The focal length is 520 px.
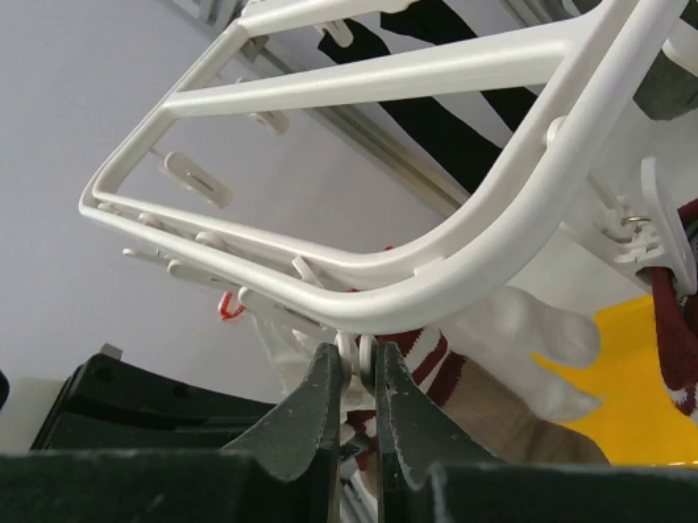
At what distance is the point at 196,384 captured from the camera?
70.2 centimetres

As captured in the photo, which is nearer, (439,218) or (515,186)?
(515,186)

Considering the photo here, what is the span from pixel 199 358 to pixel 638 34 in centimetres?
66.5

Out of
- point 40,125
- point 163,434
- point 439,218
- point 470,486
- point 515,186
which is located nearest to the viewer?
point 470,486

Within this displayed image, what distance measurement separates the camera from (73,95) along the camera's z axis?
1.917 feet

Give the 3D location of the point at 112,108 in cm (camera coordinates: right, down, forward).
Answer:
(-26.5, -17.1, 59.8)

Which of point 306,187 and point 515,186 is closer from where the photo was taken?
point 515,186

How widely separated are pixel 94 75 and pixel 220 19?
163 millimetres

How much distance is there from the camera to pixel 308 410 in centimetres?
9.2

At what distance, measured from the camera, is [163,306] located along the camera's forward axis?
0.665m

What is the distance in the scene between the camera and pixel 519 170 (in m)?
0.112

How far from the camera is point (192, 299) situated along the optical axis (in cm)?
67.6

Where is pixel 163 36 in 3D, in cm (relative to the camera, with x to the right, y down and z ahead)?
(-20.7, -25.2, 59.7)

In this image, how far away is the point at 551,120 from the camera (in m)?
0.112

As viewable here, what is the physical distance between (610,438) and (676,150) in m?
0.357

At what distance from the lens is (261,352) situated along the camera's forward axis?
72.3cm

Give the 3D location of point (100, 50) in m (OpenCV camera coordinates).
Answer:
(-0.271, -0.230, 0.583)

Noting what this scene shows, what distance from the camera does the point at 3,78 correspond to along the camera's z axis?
0.562m

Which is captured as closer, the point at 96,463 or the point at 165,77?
the point at 96,463

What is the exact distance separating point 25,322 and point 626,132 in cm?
79.4

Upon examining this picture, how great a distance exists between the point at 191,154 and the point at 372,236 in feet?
0.856

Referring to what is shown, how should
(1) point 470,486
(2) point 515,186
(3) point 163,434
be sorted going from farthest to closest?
(3) point 163,434
(2) point 515,186
(1) point 470,486

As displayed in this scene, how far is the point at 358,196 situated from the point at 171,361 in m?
0.332
